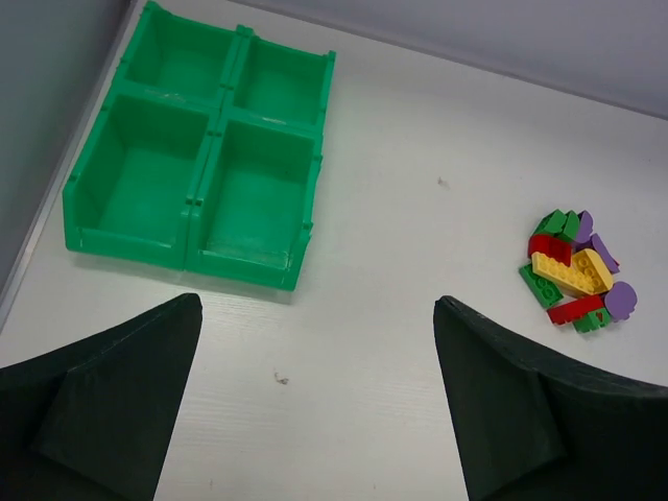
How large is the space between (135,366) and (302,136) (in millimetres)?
405

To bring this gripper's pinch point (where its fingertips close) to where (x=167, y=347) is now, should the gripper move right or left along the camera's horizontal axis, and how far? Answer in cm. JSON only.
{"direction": "left", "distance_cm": 4.2}

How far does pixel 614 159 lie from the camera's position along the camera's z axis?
69.2 centimetres

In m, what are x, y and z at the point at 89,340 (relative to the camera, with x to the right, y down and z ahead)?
(-0.058, 0.020, 0.097)

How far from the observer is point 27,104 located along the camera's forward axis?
45.3 centimetres

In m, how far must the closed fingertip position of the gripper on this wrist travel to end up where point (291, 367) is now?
0.319

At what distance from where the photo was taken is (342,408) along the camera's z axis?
0.444 metres

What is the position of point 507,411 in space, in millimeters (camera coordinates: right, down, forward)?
(38, 33, 86)

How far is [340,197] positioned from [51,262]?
0.344 metres

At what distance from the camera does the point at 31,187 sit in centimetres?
46.3

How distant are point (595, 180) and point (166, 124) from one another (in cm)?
65.4

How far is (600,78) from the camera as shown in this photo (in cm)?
75.3

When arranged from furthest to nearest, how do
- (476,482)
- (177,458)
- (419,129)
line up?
(419,129), (177,458), (476,482)

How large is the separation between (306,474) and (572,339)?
0.386 m

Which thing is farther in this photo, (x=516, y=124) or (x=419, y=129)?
(x=516, y=124)

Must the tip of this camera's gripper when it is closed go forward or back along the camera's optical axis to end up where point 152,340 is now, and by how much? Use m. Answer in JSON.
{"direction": "back", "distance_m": 0.039}

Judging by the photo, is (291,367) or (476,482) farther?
(291,367)

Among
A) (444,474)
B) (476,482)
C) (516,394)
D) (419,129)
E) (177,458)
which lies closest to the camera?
(516,394)

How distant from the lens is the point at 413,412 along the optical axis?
0.459 metres

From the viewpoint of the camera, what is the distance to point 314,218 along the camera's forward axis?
1.718ft

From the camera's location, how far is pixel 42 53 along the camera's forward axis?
1.525 feet

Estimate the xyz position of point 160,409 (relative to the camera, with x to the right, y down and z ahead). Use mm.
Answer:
(-48, 43, 115)

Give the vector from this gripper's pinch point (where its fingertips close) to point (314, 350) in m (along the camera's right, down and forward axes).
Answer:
(-0.012, 0.088, 0.312)

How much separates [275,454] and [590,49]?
2.665ft

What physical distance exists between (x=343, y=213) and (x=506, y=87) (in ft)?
1.340

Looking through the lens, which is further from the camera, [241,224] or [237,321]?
[241,224]

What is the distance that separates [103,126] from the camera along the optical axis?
0.418 metres
